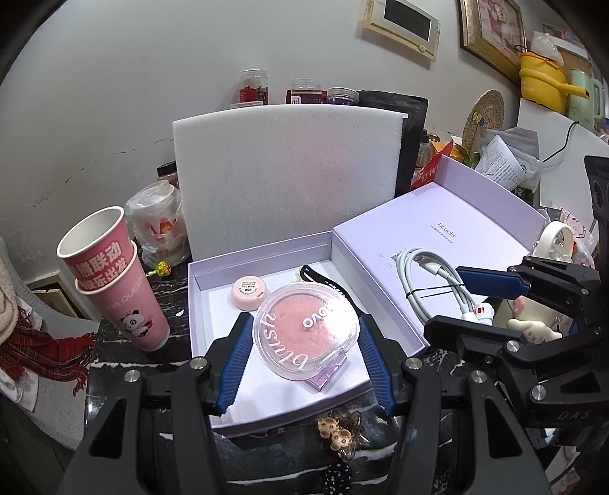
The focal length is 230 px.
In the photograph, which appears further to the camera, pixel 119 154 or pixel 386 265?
pixel 119 154

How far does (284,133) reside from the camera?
0.935 ft

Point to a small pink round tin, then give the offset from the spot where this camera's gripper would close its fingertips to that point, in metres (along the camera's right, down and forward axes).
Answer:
(248, 292), offset (-0.072, 0.011, 0.168)

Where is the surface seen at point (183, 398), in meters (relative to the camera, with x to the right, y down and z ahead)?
(-0.038, 0.044, 0.057)

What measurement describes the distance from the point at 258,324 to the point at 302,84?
42.4 centimetres

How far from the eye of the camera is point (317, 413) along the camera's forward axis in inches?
8.04

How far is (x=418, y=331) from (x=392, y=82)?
586 mm

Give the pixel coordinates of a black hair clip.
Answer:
(324,282)

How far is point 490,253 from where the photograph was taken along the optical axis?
0.782 feet

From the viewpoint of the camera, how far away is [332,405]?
0.206 metres

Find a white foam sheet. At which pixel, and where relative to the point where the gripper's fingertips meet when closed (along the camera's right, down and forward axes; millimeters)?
(289,175), offset (-19, -152, 188)

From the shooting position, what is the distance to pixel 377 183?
1.136ft

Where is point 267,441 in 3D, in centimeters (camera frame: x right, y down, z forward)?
(-3.7, 18.4, 17.9)

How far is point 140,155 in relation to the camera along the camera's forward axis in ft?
1.327

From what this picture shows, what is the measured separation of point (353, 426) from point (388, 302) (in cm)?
14.3

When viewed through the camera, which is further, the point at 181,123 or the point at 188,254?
the point at 188,254

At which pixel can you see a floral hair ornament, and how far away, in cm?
[337, 432], 16.0 cm

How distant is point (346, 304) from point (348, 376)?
0.522ft

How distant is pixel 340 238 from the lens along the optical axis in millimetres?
338

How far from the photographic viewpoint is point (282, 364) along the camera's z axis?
10.3 centimetres

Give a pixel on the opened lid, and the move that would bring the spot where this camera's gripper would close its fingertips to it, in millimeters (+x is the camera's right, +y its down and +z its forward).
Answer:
(438, 244), offset (181, -53, 145)

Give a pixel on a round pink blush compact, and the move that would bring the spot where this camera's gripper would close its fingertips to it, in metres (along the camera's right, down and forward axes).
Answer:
[307, 337], offset (0.002, 0.005, -0.018)

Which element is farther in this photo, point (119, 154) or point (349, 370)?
point (119, 154)
